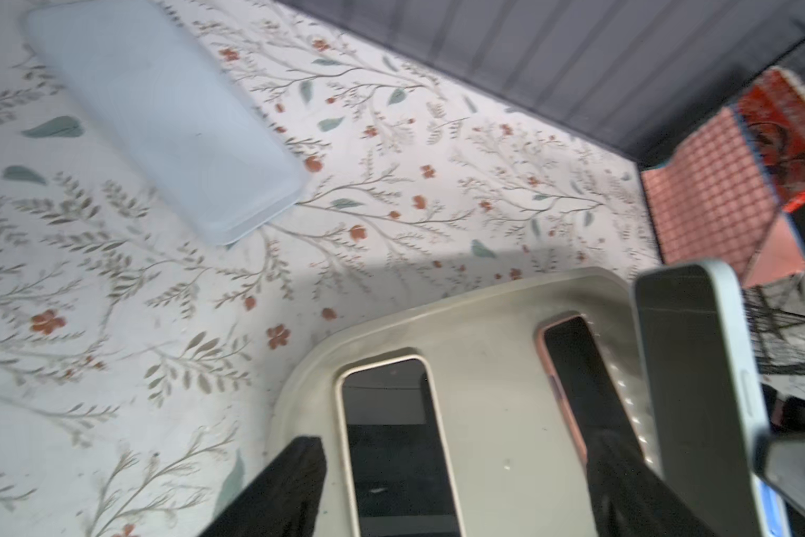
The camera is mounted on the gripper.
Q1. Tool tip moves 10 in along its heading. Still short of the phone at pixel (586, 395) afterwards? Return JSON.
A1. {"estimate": false}

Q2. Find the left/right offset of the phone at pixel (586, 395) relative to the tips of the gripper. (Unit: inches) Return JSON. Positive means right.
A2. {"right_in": 5.3}

